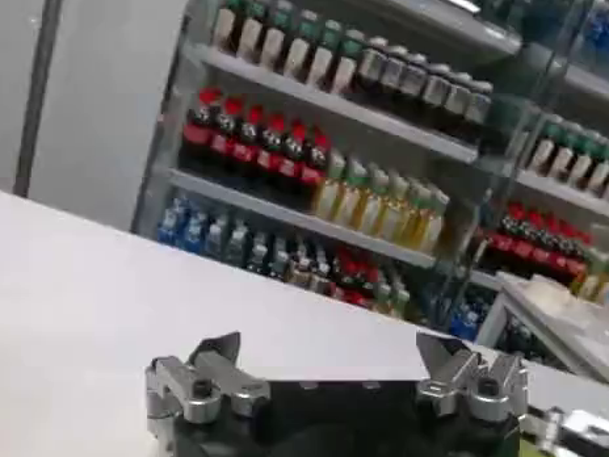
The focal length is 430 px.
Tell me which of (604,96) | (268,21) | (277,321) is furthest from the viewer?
(604,96)

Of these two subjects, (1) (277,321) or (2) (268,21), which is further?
(2) (268,21)

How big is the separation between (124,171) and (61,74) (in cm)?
44.9

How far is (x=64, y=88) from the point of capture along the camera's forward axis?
5.830 ft

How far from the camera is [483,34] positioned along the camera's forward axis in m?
1.308

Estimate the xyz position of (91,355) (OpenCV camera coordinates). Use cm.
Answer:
(-18.0, 10.7, 36.1)

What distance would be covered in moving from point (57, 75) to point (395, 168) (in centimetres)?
141.8

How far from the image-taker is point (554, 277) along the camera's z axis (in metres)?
1.508

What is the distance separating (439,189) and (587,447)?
1358 millimetres

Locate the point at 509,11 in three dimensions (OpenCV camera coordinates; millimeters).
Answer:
(625, -661, 1317)

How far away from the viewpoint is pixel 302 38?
126.7 cm

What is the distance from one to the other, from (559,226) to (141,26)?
5.753 ft

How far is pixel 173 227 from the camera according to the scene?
1341mm

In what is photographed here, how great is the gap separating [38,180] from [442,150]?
1667 mm

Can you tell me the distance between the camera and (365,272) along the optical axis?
1.436m

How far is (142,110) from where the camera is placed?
5.937 ft

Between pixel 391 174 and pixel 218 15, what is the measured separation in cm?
71.2

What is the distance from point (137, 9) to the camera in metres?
1.711

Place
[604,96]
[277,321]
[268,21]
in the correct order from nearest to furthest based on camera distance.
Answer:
[277,321]
[268,21]
[604,96]

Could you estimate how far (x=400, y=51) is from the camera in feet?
4.283

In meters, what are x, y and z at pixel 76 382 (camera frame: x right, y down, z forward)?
(-0.174, 0.118, 0.328)

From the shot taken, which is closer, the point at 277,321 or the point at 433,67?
the point at 277,321

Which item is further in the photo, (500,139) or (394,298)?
(394,298)
